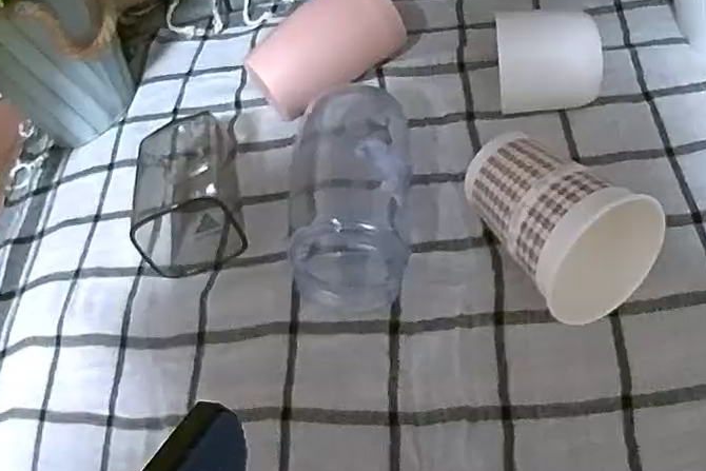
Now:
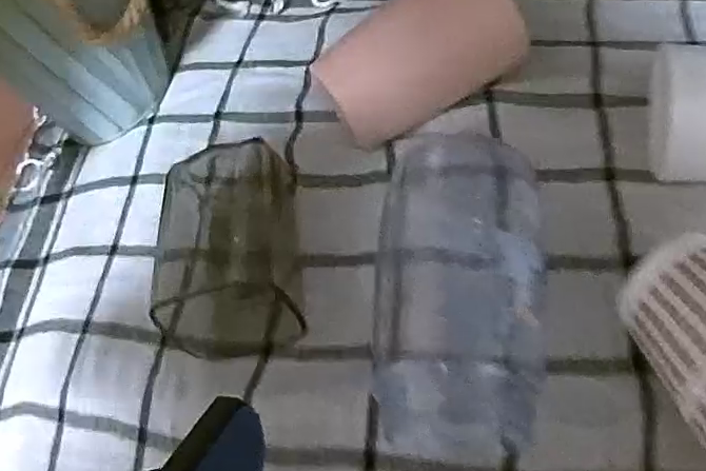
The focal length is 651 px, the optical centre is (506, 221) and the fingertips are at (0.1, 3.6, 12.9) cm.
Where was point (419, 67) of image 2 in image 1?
[324, 53]
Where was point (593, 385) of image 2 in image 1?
[455, 256]
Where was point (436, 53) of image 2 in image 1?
[336, 41]
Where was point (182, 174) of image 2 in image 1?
[151, 150]
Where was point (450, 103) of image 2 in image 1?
[350, 79]
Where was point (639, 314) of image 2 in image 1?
[475, 190]
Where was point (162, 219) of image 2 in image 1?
[136, 187]
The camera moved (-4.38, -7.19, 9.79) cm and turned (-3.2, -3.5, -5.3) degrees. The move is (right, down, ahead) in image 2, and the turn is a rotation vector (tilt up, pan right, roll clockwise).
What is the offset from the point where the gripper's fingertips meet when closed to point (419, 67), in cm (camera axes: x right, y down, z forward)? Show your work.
In image 1: (324, 53)
Lens distortion: too large to triangulate
Depth ≈ 32.9 cm
Right of the camera ≈ -4.5 cm
Down from the camera ≈ -8.0 cm
Offset = (right, down, depth) - fingertips = (-4.5, -8.0, 32.9) - (0.1, 3.6, 12.9) = (-4.6, -11.6, 20.0) cm
Is that point where the fingertips would close? no
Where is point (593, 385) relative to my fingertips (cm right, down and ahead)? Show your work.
In image 1: (455, 256)
Lens distortion: small
With the camera's turn undone = (455, 256) rotated by (3.2, 3.5, 5.3) degrees = (494, 217)
Disparity in y = 217 - 385 = -168 px
Pixels from centre = 217 - 221 = -4 px
Depth = (focal length * move down - pixels from centre * move ahead) / disparity = (651 * (-7.19) - (-4) * 9.79) / (-168) = (-4680.69 - (-39.16)) / (-168) = -4641.53 / (-168) = 27.6 cm
Right of the camera ≈ 3.8 cm
Down from the camera ≈ 7.1 cm
Offset = (right, down, depth) - fingertips = (3.8, 7.1, 27.6) - (0.1, 3.6, 12.9) = (3.7, 3.5, 14.7) cm
Is that point where the fingertips would close? no
